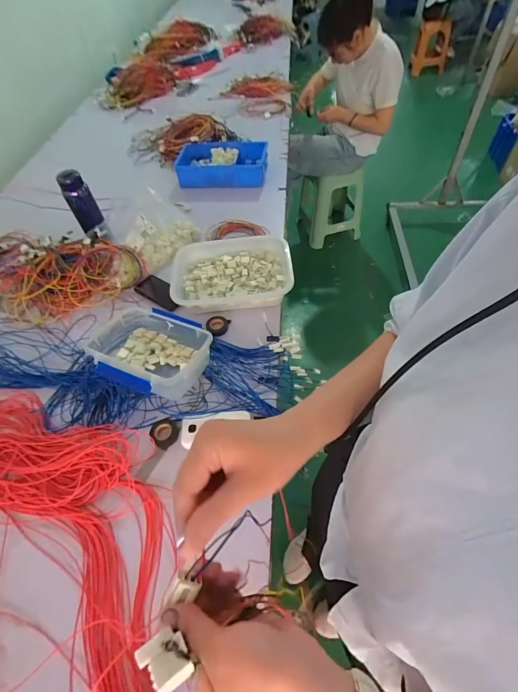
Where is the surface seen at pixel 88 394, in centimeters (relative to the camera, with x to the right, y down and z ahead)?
(-39.1, 11.1, 75.5)

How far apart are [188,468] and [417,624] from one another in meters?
0.17

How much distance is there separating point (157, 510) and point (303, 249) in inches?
69.14

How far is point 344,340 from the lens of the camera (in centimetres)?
177.2

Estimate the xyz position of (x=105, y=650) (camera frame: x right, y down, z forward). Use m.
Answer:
(-0.231, 0.458, 0.496)

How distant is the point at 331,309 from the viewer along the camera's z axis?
6.122 feet

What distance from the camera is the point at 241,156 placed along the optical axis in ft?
4.12

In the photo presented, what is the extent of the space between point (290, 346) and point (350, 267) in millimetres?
1365

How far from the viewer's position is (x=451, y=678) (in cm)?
17.8

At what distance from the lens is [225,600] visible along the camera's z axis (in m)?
0.27

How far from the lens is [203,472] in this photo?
23.9cm

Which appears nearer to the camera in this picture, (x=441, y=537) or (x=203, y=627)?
(x=441, y=537)

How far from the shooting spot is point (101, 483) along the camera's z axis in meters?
0.65

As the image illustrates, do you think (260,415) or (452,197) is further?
(452,197)

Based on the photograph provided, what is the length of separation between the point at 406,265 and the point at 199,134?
1.39 m

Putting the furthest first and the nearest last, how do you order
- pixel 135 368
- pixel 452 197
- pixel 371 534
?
pixel 452 197, pixel 135 368, pixel 371 534

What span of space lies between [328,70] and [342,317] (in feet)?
4.12

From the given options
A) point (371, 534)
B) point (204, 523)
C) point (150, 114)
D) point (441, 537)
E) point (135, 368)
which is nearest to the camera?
point (441, 537)

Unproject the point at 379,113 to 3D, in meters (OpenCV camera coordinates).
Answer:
(0.543, -1.049, 1.489)

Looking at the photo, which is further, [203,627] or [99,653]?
[99,653]

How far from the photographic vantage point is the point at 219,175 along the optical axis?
124.2cm

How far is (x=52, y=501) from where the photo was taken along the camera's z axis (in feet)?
2.07

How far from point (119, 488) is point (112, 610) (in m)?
0.19
